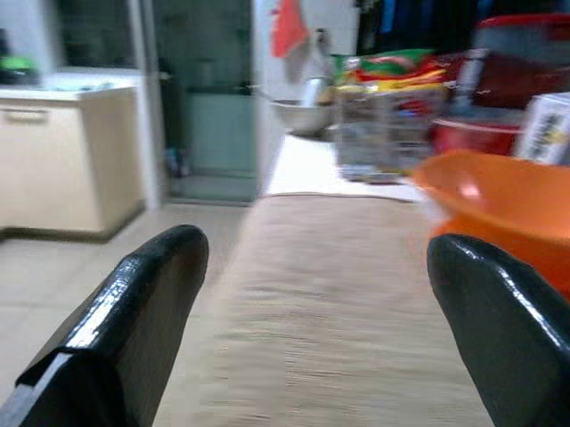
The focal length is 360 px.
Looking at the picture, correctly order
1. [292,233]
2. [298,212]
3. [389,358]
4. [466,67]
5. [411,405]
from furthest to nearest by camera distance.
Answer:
[466,67] → [298,212] → [292,233] → [389,358] → [411,405]

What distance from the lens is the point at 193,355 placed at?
7.67 inches

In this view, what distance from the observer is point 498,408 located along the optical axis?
0.241 feet

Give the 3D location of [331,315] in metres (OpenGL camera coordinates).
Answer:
(0.028, -0.062, -0.221)

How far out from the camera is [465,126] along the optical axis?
0.416 meters

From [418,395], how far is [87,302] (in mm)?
158

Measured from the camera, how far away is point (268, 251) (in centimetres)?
29.5

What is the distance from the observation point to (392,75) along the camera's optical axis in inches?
21.46

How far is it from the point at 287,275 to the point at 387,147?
320 millimetres

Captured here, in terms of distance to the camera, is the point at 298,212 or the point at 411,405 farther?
the point at 298,212

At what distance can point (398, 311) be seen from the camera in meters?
0.225

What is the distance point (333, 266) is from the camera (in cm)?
27.5

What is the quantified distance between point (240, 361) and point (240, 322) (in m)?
0.031

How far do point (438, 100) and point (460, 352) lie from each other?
46.1 cm

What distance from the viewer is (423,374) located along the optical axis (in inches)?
7.08

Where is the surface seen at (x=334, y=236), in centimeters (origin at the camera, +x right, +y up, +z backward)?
(4.3, -1.9, -32.4)

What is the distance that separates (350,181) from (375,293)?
10.33 inches

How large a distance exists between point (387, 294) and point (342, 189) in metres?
0.233

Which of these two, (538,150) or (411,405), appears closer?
(411,405)

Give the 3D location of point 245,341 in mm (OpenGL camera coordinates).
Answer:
(-23, -70, -199)

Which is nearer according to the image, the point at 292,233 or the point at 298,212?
the point at 292,233

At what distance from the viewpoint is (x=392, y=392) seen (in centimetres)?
16.9

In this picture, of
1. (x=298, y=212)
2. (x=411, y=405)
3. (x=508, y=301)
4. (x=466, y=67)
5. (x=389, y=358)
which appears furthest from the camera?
(x=466, y=67)
